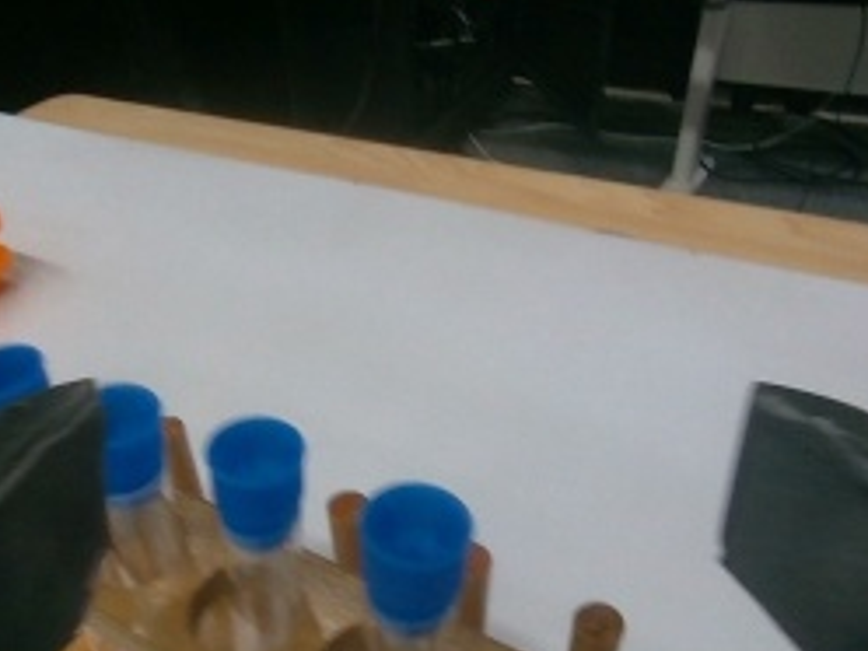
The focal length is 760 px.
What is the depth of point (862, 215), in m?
1.53
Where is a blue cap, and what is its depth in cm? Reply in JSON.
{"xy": [414, 523], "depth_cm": 11.3}
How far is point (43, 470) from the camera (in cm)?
7.4
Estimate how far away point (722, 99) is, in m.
1.97
